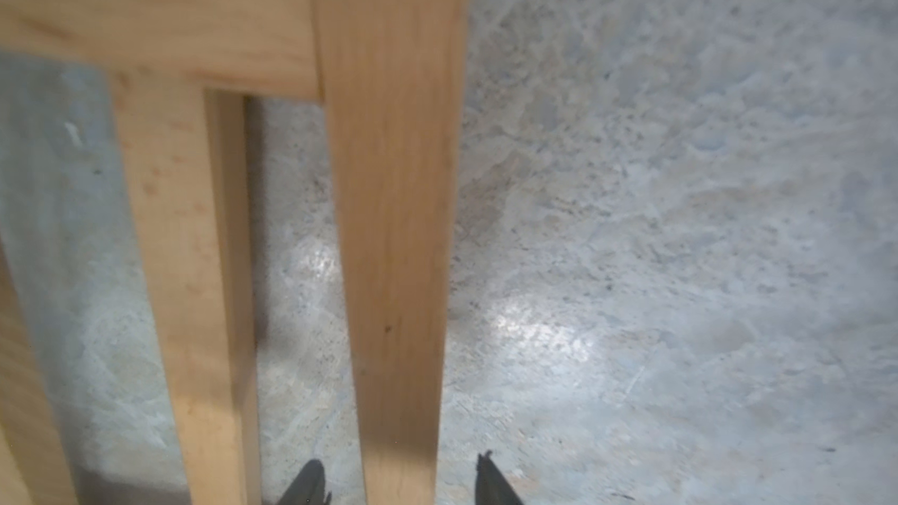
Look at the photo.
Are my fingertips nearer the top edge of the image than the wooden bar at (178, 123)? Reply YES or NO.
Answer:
NO
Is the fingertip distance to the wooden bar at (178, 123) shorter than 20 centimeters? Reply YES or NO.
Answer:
YES
